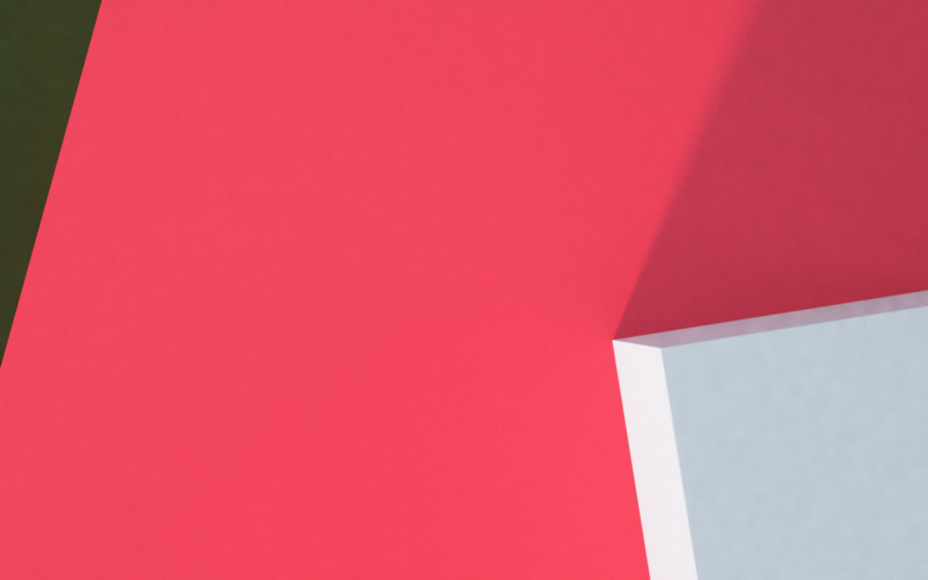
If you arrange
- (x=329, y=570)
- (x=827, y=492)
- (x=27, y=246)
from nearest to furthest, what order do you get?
(x=827, y=492) → (x=329, y=570) → (x=27, y=246)

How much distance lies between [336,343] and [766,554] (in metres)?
0.068

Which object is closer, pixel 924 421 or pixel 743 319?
pixel 924 421

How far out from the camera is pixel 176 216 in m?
0.192

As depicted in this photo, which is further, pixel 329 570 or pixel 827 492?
pixel 329 570

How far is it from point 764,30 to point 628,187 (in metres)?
0.026

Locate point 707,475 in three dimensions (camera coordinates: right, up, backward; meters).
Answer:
(0.023, -0.018, -0.145)

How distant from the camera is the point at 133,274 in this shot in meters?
0.192

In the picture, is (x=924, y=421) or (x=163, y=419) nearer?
(x=924, y=421)

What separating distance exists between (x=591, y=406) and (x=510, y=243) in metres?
0.023

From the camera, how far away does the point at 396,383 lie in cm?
19.2

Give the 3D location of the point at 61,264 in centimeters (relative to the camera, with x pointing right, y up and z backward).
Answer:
(-5.1, 0.3, -19.2)

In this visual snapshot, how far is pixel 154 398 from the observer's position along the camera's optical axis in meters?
0.192

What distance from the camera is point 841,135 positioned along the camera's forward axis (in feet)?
0.630

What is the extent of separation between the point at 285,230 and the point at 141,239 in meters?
0.018

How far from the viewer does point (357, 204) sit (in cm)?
19.2

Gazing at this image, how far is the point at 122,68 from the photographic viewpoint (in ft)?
0.631

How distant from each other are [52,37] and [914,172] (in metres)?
0.292

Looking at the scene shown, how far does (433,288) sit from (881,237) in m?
0.057

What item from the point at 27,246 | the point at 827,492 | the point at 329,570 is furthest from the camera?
the point at 27,246

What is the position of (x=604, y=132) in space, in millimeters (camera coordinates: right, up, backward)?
(18, 20, -192)

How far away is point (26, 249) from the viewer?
0.400 m

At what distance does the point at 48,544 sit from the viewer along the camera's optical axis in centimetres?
19.1
